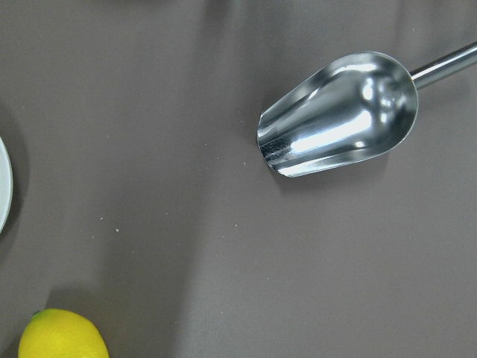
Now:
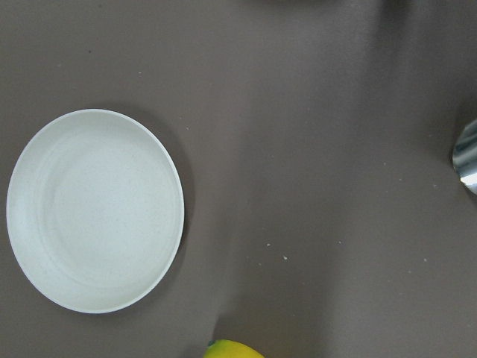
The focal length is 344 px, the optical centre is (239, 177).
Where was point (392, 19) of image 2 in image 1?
[214, 21]
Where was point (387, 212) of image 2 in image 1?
[207, 186]
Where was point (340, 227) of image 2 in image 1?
[167, 200]
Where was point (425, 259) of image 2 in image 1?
[236, 225]
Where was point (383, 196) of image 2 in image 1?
[204, 172]
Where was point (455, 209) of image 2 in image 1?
[260, 182]
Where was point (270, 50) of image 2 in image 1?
[108, 37]
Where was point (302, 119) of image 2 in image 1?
[136, 102]
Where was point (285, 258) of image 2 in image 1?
[117, 230]
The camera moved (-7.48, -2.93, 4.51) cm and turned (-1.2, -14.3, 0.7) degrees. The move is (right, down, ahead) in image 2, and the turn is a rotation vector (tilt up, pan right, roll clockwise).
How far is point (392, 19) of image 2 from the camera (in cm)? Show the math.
Same point in image 1: (214, 21)
Lens distortion: small
Without the rotation = (214, 21) rotated by (1.2, 14.3, -0.7) degrees = (299, 10)
Shift in x = 299 − 392 = -93 px
Pixels from centre = 299 − 239 = 60 px
Depth = (focal length × move right − pixels from centre × move ahead) ÷ shift = (344 × (-7.48) − 60 × 4.51) ÷ (-93) = (-2573.12 − 270.6) ÷ (-93) = -2843.72 ÷ (-93) = 30.6 cm
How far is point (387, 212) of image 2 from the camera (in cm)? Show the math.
Same point in image 1: (207, 186)
Lens distortion: small
Without the rotation = (207, 186) rotated by (1.2, 14.3, -0.7) degrees = (293, 179)
Shift in x = 293 − 387 = -94 px
Pixels from centre = 293 − 239 = 54 px
Depth = (focal length × move right − pixels from centre × move ahead) ÷ shift = (344 × (-7.48) − 54 × 4.51) ÷ (-94) = (-2573.12 − 243.54) ÷ (-94) = -2816.66 ÷ (-94) = 30.0 cm
